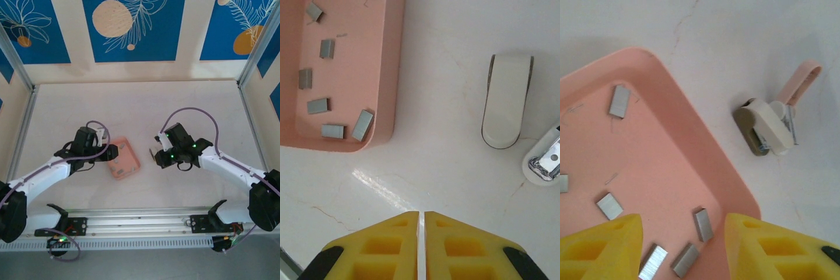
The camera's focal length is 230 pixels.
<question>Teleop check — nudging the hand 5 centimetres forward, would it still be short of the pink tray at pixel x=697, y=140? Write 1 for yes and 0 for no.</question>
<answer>1</answer>
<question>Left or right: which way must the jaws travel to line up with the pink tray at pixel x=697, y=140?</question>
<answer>right</answer>
